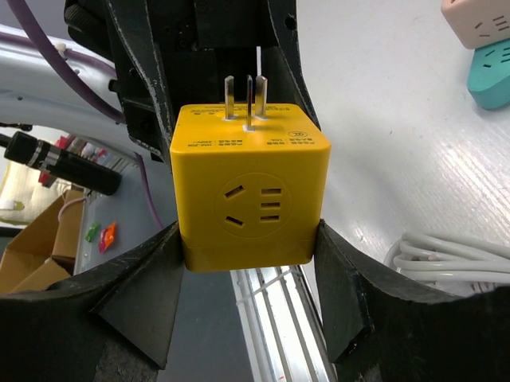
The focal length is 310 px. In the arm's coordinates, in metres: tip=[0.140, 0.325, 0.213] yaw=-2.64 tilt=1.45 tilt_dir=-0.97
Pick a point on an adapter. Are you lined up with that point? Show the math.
Adapter: at (250, 174)
Spot straight below the gripper: (250, 228)
Gap right in the image ≈ 0.027 m
Gap up in the image ≈ 0.004 m
Image right, in the arm's axes = (cos(yaw), sin(yaw)) = (cos(-2.64), sin(-2.64)) = (-0.877, -0.481)
Image up, in the arm's axes = (-sin(yaw), cos(yaw)) = (0.481, -0.877)
Move = gap right · image right + gap up · image up = 0.027 · (-0.877, -0.481) + 0.004 · (0.481, -0.877) = (-0.022, -0.016) m
New position = tip + move = (0.140, 0.325) + (-0.022, -0.016) = (0.118, 0.309) m
Distance to move = √((-0.022)² + (-0.016)²) = 0.027 m
Lined up (within 0.02 m)? 0.027 ≥ 0.02, so no
